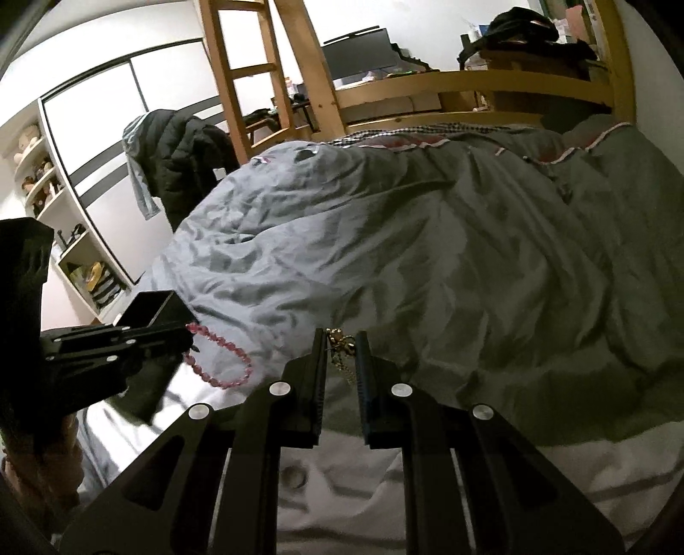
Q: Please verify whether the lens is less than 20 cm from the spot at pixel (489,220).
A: No.
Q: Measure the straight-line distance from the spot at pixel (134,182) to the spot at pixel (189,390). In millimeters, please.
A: 1535 mm.
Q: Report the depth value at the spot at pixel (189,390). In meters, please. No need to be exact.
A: 0.24 m.
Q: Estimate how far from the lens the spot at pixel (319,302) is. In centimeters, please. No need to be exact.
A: 27 cm.
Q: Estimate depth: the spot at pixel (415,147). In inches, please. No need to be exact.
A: 17 in.
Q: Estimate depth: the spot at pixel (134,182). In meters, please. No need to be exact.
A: 1.12 m.
